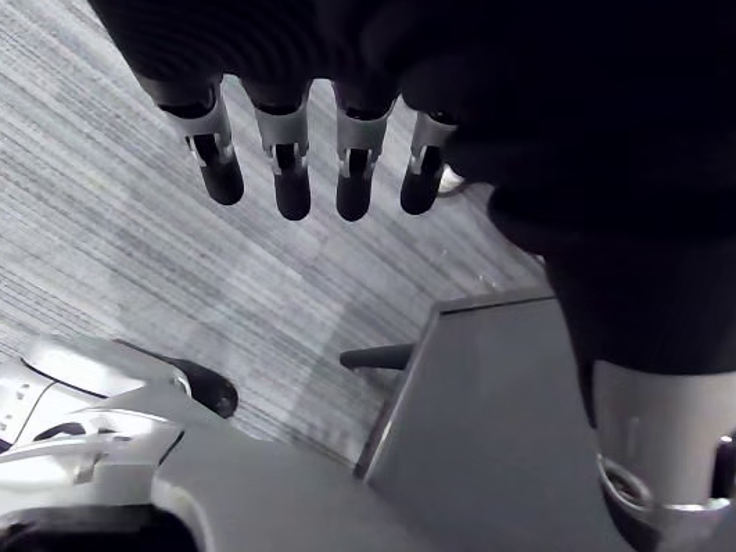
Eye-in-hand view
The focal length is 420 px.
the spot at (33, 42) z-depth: 48.0 cm
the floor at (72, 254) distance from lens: 49.1 cm
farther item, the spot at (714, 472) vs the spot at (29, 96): the spot at (29, 96)
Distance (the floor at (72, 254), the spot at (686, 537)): 58.2 cm
